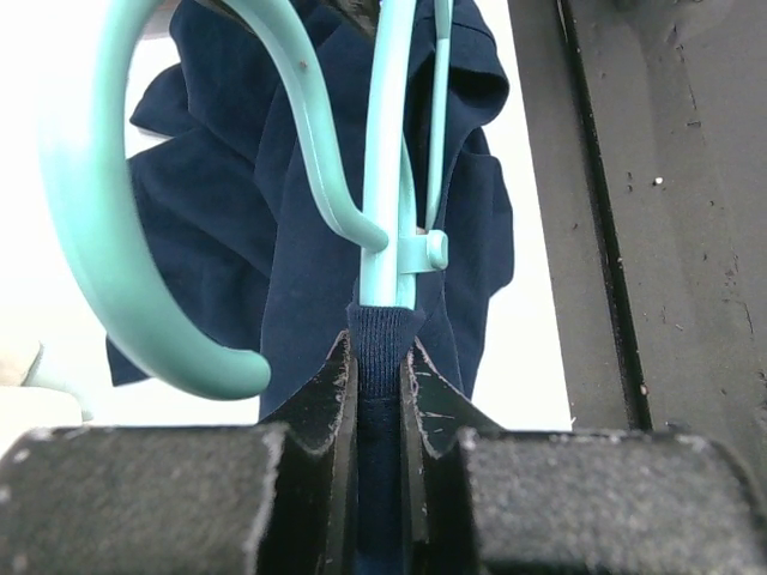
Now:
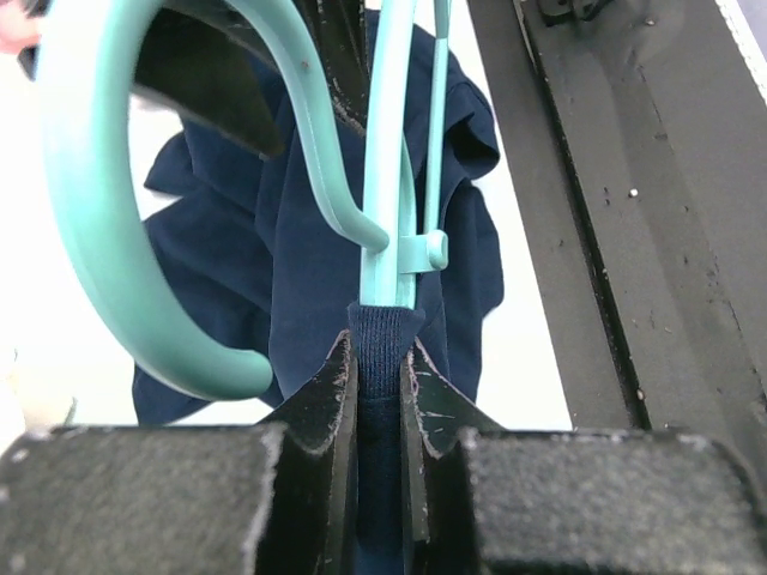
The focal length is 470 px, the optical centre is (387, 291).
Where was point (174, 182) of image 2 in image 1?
[165, 120]
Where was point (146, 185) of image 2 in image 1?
[133, 120]
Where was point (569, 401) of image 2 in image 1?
[570, 391]
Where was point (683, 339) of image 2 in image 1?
[693, 337]
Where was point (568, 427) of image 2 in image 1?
[566, 416]
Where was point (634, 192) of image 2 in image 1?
[659, 180]
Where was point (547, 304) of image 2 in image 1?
[556, 289]
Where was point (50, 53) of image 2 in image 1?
moved
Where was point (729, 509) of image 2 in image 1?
on the gripper
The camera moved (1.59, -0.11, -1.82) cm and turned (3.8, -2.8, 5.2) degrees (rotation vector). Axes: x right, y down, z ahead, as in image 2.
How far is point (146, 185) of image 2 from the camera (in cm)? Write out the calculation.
In image 1: (133, 120)
Lens distortion: small
With the camera's turn undone = (133, 120) rotated by (-3.8, 2.8, -5.2) degrees = (154, 180)
Parallax in x = 154 - 146 = 8 px, too small to triangulate
Depth ≈ 43.6 cm
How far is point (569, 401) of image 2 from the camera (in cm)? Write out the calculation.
In image 1: (570, 391)
Lens distortion: small
With the camera's turn undone = (570, 391) rotated by (-3.8, 2.8, -5.2) degrees = (610, 408)
Parallax in x = 610 - 569 = 41 px
Pixels from centre = 610 - 387 = 223 px
Depth = (focal length · move right - pixels from centre · move ahead) / parallax = (470 · 1.59 - 223 · (-1.82)) / 41 = (747.3 - (-405.86)) / 41 = 1153.16 / 41 = 28.1 cm
